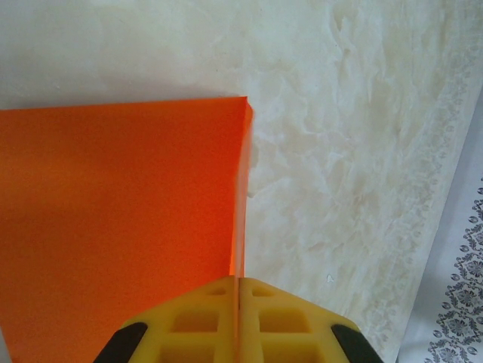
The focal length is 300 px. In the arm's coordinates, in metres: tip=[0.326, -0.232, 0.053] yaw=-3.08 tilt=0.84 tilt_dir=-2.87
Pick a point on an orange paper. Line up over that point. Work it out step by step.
Orange paper: at (123, 196)
Where the gripper would land: (174, 253)
Offset right in the picture ~ -0.017 m
Offset up in the picture ~ 0.027 m
Picture right, in the arm's axes = (cos(yaw), sin(yaw)) = (cos(-3.08), sin(-3.08)) = (-0.998, -0.062)
Picture up, in the arm's axes = (-sin(yaw), cos(yaw)) = (0.062, -0.998)
Move = offset right * picture right + offset up * picture up = -0.017 * (-0.998, -0.062) + 0.027 * (0.062, -0.998) = (0.019, -0.026) m
Target = tip + move = (0.326, -0.232) + (0.019, -0.026) = (0.345, -0.258) m
Distance to move = sqrt(0.019**2 + (-0.026)**2) = 0.032 m
Lined up before moving (within 0.02 m)? 0.032 >= 0.02, so no
